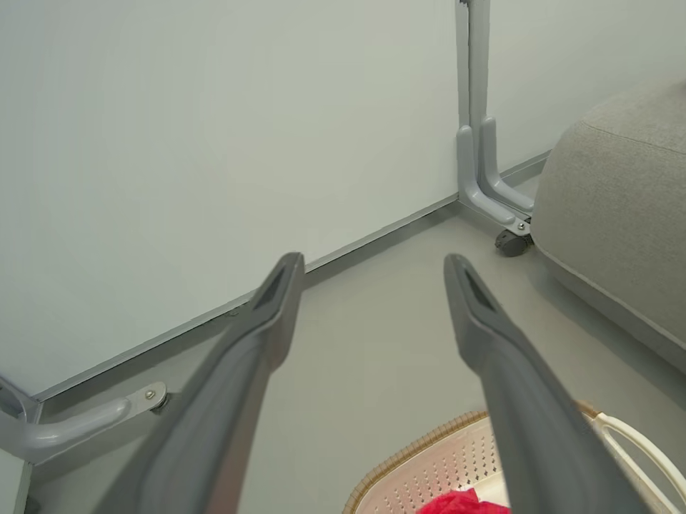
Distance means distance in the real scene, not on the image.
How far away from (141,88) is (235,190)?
7.42 inches

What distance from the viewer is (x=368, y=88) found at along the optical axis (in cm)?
59.4

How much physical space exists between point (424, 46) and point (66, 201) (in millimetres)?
614

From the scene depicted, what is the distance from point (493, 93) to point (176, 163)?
0.63 metres

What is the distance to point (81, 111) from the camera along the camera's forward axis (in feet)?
1.47

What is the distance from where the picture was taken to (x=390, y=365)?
1.969 ft

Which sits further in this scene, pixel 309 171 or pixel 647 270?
pixel 309 171

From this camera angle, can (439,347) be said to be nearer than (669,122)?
No

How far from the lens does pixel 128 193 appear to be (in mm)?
519

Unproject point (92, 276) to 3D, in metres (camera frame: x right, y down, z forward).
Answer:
(-0.387, 0.030, 0.557)

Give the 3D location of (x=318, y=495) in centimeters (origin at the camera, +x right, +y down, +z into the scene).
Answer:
(-3.3, 32.5, 48.0)

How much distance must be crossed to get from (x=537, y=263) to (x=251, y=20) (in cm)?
66.3

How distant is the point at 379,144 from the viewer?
0.66m

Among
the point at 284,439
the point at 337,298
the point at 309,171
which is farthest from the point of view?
the point at 337,298

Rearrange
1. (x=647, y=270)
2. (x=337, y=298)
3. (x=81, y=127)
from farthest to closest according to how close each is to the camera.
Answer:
1. (x=337, y=298)
2. (x=81, y=127)
3. (x=647, y=270)

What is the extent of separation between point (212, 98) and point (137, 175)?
0.16 m

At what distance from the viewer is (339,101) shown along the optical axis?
58.5cm

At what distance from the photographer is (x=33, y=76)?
16.05 inches

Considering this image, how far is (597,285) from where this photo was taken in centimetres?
48.4

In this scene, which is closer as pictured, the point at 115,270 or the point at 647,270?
the point at 647,270

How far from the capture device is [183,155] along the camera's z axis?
1.722ft

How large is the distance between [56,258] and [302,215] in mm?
380

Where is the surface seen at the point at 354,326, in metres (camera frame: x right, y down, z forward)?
(0.023, 0.134, 0.679)
